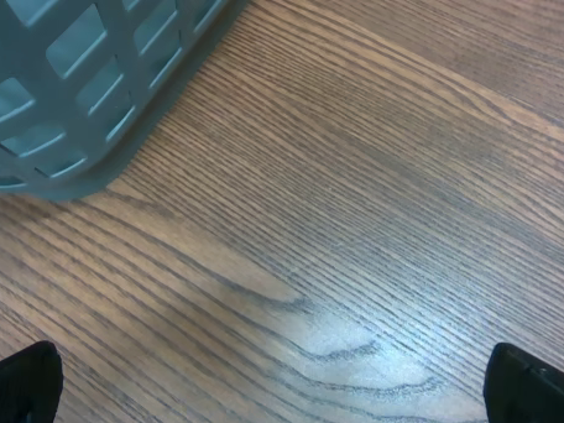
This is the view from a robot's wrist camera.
Query: Tell me the sideways offset of the basket seen at column 16, row 128 relative to the end effector. (Unit: cm) Roughly is fine. Number only. Positive means right.
Result: -8
Query: How far is the basket seen at column 16, row 128 in front of your fingers, counting only the direction they point, in cm? Roughly is fine. Number only.
Result: 5
Query: Looking at the wrist camera feed, what's the up/down separation between the basket seen at column 16, row 128 and the gripper's pointing line, in cm? Roughly is fine. Number only. Count down as positive.
Result: -4
